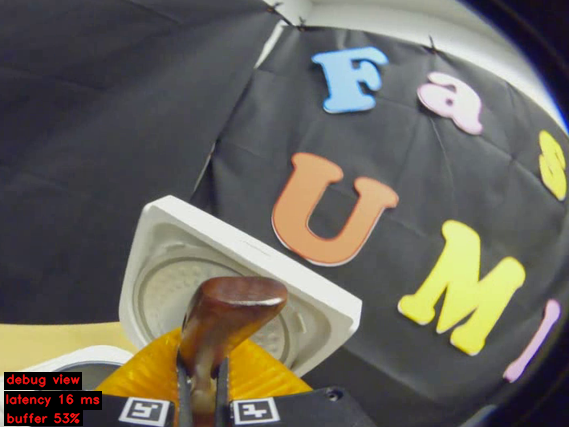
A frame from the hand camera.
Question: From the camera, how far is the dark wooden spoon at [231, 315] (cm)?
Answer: 7cm

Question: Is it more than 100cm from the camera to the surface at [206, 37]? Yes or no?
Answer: no

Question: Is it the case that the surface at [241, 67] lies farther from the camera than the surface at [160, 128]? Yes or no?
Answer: yes

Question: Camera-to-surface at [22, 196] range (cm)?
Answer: 55cm

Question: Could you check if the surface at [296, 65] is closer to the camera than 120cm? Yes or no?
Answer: yes

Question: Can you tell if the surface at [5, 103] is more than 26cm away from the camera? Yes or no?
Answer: yes

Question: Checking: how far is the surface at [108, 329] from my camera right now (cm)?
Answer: 44cm

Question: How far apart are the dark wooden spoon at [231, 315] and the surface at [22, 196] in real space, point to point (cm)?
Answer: 100cm

